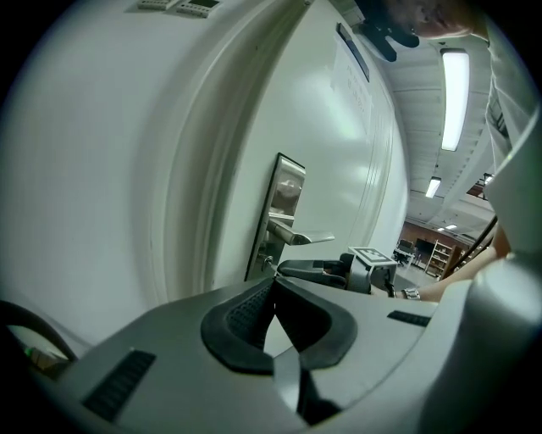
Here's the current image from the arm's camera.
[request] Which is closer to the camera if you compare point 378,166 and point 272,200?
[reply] point 272,200
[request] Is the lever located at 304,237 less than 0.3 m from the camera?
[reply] yep
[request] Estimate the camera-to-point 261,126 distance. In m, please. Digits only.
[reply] 0.166
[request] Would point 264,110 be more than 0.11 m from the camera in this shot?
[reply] yep
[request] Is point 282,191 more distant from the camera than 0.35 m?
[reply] nope
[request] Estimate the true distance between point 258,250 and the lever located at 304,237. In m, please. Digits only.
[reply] 0.083
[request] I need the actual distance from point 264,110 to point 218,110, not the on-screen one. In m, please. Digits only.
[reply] 0.083
